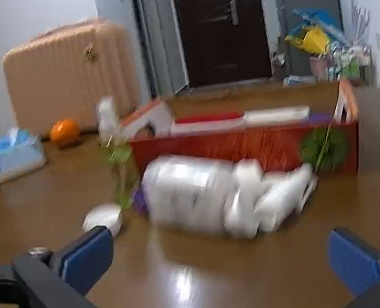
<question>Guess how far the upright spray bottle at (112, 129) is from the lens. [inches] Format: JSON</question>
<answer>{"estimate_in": 16.0}</answer>
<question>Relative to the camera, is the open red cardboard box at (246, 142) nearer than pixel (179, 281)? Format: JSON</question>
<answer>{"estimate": false}</answer>
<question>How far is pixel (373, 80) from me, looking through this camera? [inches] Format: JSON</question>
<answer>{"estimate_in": 78.3}</answer>
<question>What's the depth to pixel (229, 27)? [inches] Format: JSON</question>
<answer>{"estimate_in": 184.6}</answer>
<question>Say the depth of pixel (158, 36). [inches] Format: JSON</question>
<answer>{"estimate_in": 165.2}</answer>
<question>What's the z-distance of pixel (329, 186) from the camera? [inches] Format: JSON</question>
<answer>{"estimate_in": 15.0}</answer>
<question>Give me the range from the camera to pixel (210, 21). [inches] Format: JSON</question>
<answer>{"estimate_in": 185.9}</answer>
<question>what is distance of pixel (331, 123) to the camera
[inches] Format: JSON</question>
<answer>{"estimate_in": 14.6}</answer>
